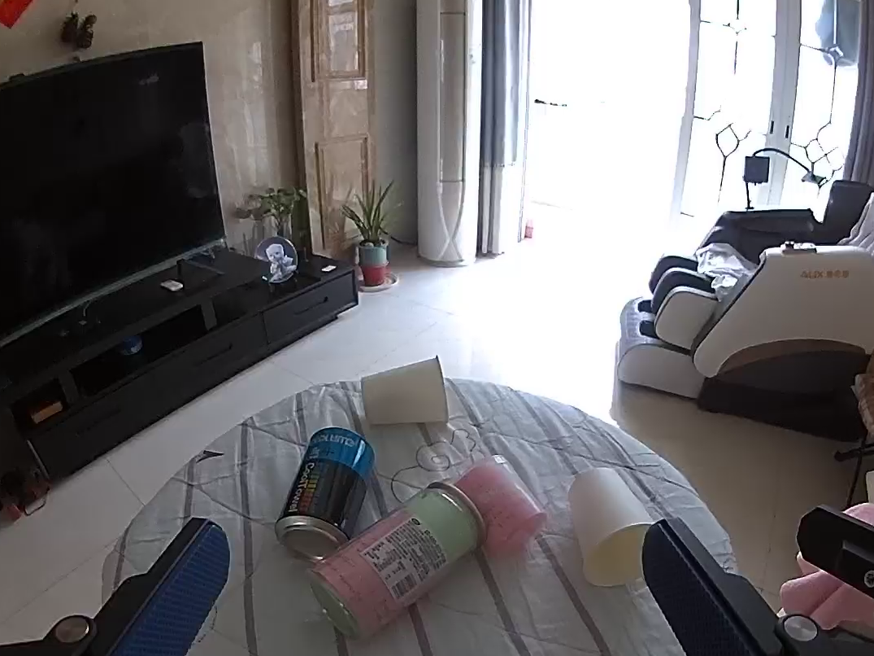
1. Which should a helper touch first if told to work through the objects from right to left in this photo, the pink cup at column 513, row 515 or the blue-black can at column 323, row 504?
The pink cup
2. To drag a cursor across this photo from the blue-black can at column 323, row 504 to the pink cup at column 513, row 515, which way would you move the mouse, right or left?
Right
